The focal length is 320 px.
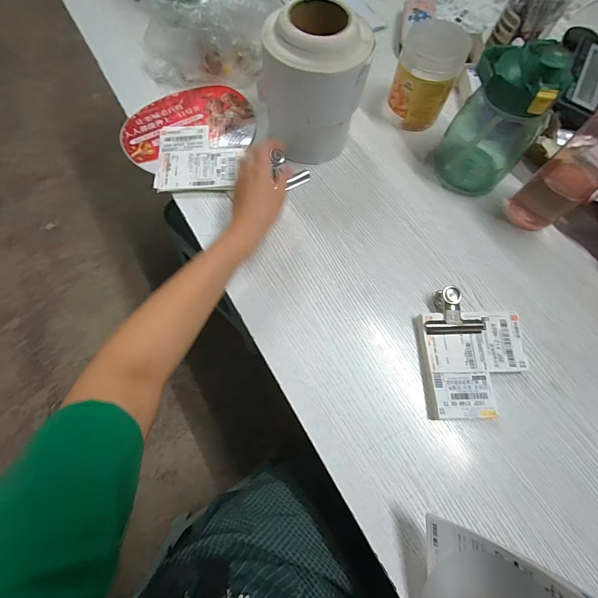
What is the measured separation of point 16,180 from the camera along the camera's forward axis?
133.7 cm

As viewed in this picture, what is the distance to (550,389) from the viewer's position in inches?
16.26

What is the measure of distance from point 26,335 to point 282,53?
1.290 m

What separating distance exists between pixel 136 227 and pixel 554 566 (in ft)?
4.879

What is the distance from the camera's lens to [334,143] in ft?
1.671

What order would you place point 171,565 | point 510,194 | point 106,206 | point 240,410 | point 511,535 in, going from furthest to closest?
point 106,206, point 240,410, point 510,194, point 171,565, point 511,535

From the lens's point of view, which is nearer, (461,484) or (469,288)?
(461,484)

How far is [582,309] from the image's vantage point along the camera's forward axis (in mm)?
452

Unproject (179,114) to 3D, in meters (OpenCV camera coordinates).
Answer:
(-0.212, -0.328, 0.562)

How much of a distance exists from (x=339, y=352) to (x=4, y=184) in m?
1.669

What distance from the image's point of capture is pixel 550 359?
0.424 metres

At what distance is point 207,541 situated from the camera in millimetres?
430

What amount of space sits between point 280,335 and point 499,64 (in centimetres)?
43.3

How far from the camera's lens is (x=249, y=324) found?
428mm

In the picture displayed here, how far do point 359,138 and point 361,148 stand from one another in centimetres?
2.0

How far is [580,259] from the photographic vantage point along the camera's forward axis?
1.556ft

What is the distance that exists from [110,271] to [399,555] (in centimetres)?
122.6

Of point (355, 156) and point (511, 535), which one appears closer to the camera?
point (511, 535)

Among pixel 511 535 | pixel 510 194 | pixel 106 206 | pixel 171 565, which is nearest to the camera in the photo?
pixel 511 535

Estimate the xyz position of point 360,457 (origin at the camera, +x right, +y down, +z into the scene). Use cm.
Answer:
(7.4, 19.1, 38.1)

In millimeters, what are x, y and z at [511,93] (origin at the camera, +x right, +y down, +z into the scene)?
(259, -250, 387)

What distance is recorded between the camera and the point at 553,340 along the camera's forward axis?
43.3 cm

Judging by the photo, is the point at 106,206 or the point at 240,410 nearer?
the point at 240,410
